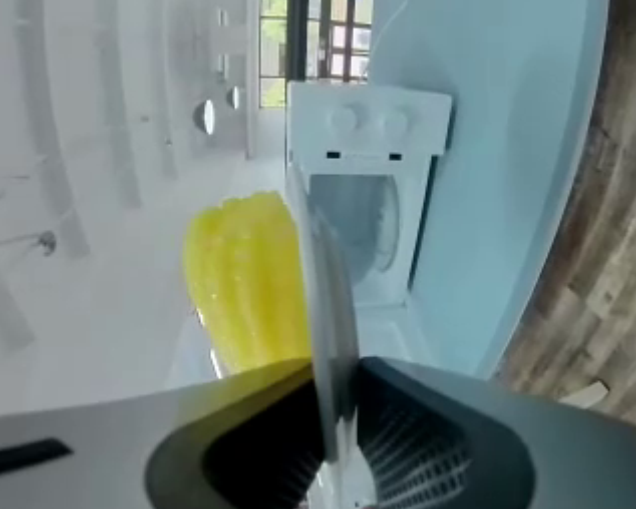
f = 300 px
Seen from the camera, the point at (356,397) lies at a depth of 108 mm.
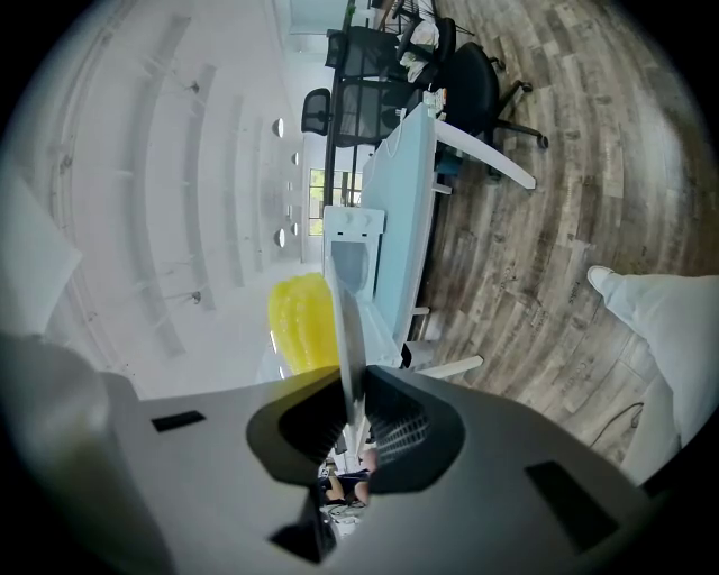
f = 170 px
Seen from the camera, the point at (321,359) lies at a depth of 104 mm.
